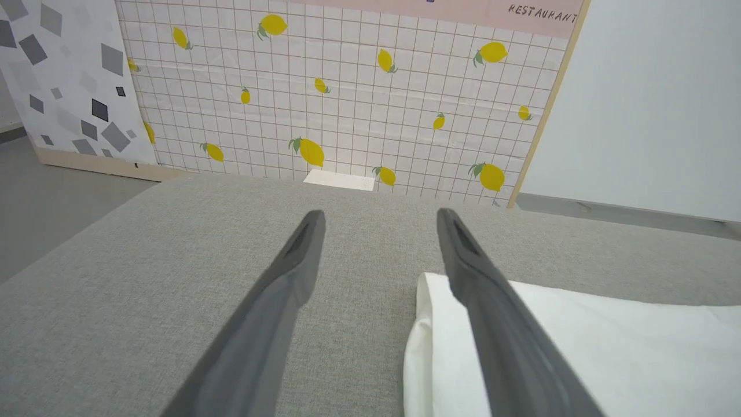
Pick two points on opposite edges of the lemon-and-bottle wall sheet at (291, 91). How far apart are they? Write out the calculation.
True size ≈ 124.3 cm
Edge pixels: (133, 73), (539, 121)
Size in pixels = √((539 - 133)² + (121 - 73)²) = 409 px
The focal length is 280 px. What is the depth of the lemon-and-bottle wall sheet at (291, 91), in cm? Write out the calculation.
Distance = focal length × true size / size in pixels = 280 × 124.3 / 409 = 85.1 cm
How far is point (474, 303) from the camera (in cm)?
8.5
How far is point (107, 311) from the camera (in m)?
0.221
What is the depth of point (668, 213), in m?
1.105
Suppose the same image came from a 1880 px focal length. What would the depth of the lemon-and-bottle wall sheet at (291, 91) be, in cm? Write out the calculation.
Distance = focal length × true size / size in pixels = 1880 × 124.3 / 409 = 571.4 cm
